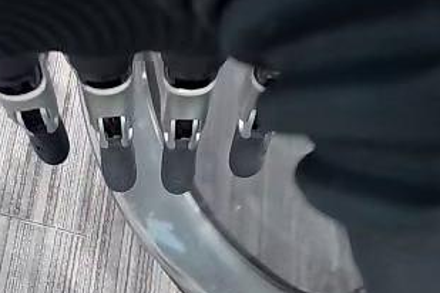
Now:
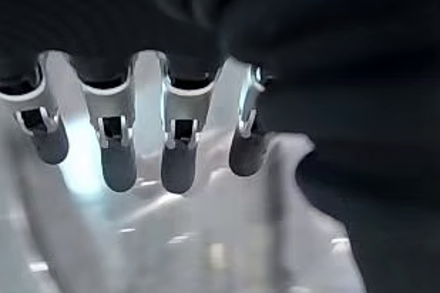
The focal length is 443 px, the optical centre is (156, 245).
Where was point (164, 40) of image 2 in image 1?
on the gripper
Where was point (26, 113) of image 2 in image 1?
on the gripper
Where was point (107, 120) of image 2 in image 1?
on the gripper
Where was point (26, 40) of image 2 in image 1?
on the gripper
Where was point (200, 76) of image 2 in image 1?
on the gripper
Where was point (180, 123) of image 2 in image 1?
on the gripper
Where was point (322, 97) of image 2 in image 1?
on the gripper
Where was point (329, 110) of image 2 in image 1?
on the gripper
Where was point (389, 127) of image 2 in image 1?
on the gripper
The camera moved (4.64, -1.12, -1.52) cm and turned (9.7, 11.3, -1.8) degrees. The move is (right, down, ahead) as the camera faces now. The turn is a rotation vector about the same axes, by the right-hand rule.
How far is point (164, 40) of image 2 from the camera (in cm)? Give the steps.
Same point in image 1: it moves with the camera, so can't triangulate
Estimated depth ~ 8.4 cm
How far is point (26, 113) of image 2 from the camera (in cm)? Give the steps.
Same point in image 1: it moves with the camera, so can't triangulate
Estimated depth ~ 13.7 cm
